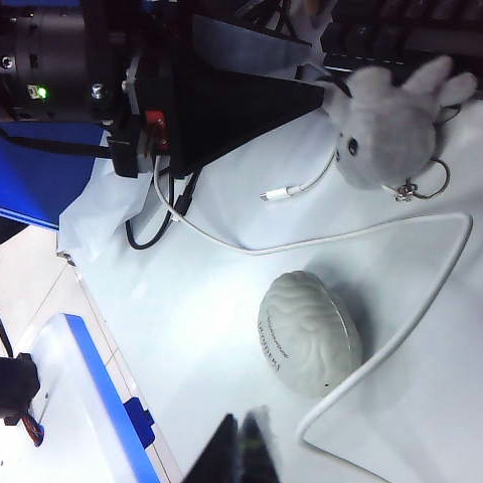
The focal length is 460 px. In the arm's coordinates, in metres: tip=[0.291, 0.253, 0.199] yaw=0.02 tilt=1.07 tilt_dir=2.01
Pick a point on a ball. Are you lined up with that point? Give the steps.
Ball: at (307, 332)
Where the gripper would land if lowered vertically: (477, 426)
Error right in the image ≈ -0.066 m
Error up in the image ≈ 0.043 m
Image right, in the arm's axes = (cos(yaw), sin(yaw)) = (cos(0.02), sin(0.02)) = (1.000, 0.020)
Image up, in the arm's axes = (-sin(yaw), cos(yaw)) = (-0.020, 1.000)
Move = error right × image right + error up × image up = -0.066 × (1.000, 0.020) + 0.043 × (-0.020, 1.000) = (-0.067, 0.042) m
Goal = tip + move = (0.291, 0.253) + (-0.067, 0.042) = (0.224, 0.295) m
Distance to move = √((-0.067)² + 0.042²) = 0.079 m
Lined up (within 0.02 m)? 0.079 ≥ 0.02, so no
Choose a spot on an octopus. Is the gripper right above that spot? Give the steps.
Octopus: at (391, 121)
Where the gripper would land if lowered vertically: (477, 426)
Error right in the image ≈ -0.009 m
Error up in the image ≈ 0.149 m
Image right, in the arm's axes = (cos(yaw), sin(yaw)) = (cos(0.02), sin(0.02)) = (1.000, 0.020)
Image up, in the arm's axes = (-sin(yaw), cos(yaw)) = (-0.020, 1.000)
Move = error right × image right + error up × image up = -0.009 × (1.000, 0.020) + 0.149 × (-0.020, 1.000) = (-0.012, 0.149) m
Goal = tip + move = (0.291, 0.253) + (-0.012, 0.149) = (0.279, 0.402) m
Distance to move = √((-0.012)² + 0.149²) = 0.149 m
Lined up (within 0.02 m)? 0.149 ≥ 0.02, so no
